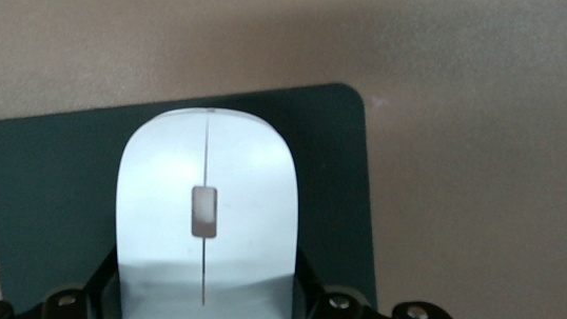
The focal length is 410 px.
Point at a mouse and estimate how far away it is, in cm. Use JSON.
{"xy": [208, 196], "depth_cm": 11.9}
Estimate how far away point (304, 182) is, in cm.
16.9
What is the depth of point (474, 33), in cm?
16.2
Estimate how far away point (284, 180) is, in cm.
12.0
